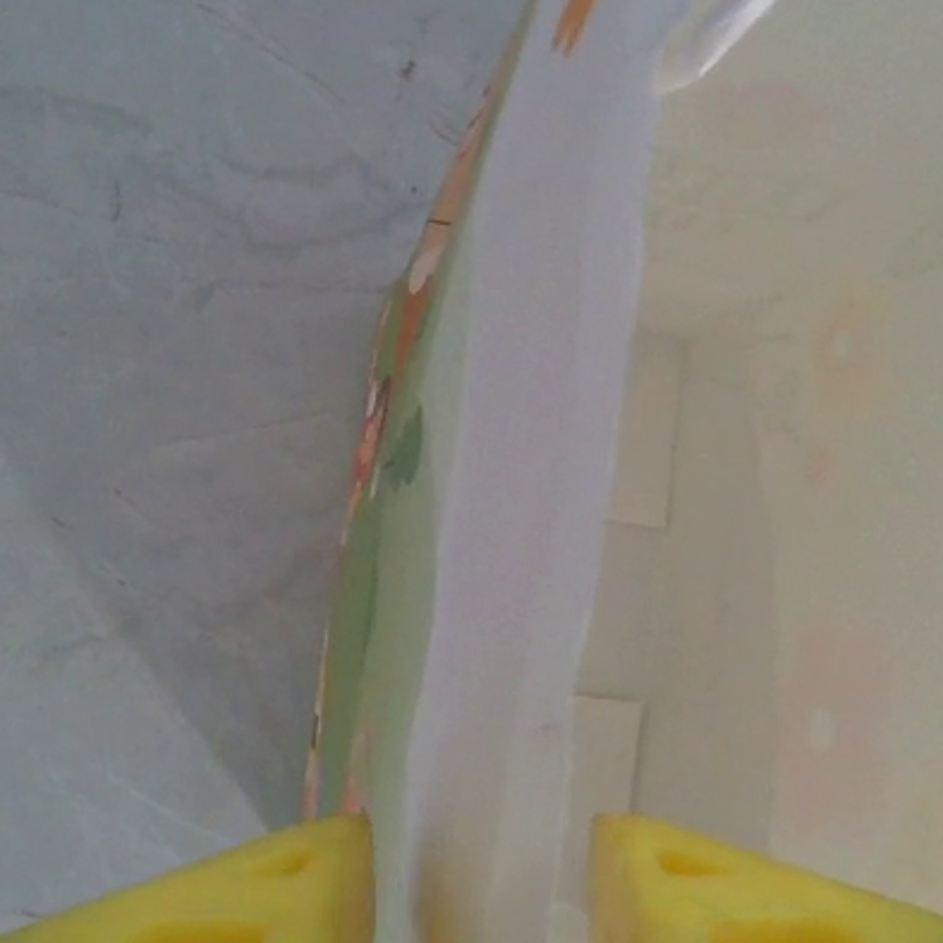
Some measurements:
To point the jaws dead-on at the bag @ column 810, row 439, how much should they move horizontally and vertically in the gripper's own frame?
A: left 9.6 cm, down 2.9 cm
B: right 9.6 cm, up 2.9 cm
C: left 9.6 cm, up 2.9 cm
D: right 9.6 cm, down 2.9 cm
D
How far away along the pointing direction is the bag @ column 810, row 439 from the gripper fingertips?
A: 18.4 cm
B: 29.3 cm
A
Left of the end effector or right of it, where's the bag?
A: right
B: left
A
